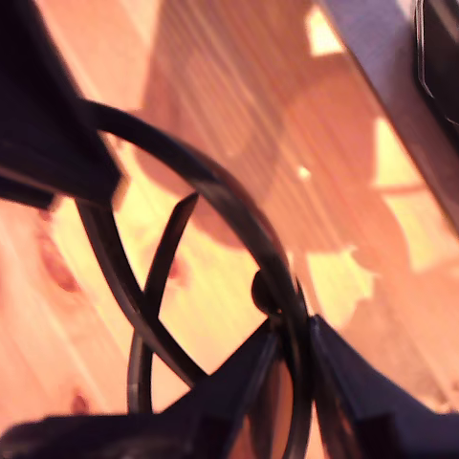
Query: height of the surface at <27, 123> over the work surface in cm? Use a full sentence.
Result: Relative to the work surface, the height of the surface at <27, 123> is 14.3 centimeters.
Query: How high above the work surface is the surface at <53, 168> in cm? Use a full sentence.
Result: Relative to the work surface, the height of the surface at <53, 168> is 14.0 centimeters.
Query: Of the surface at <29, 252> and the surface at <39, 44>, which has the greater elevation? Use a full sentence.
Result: Of the surface at <29, 252> and the surface at <39, 44>, the surface at <39, 44> is higher.
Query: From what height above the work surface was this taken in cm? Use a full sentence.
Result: The camera is 20.9 centimeters above the work surface.
